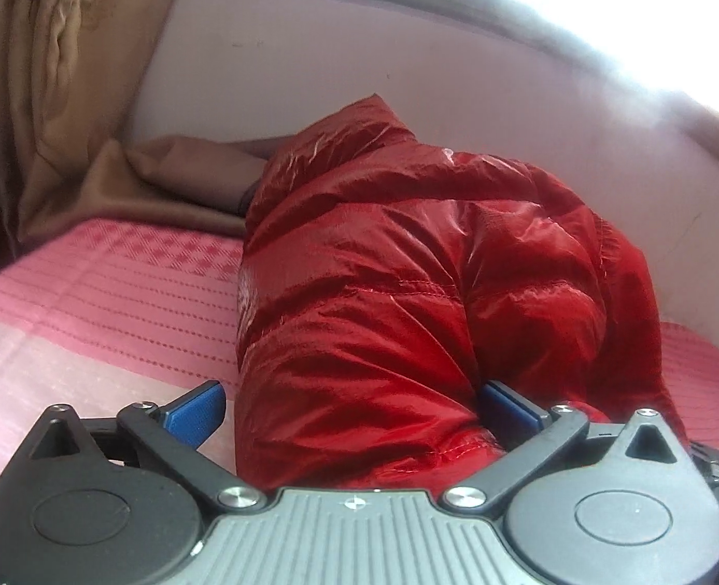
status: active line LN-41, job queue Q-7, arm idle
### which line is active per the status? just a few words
Line LN-41

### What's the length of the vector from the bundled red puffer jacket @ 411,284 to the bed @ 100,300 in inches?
The distance is about 12.5 inches.

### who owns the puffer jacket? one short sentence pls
I can't tell who owns it from the photo.

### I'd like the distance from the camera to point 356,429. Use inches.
Maybe 4.8 inches.

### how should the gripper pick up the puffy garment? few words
Gently pinch a loose fold

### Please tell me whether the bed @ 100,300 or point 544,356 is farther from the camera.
The bed @ 100,300, I'd say.

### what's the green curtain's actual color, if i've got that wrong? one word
Brown

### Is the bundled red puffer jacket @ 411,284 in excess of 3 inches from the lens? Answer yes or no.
yes

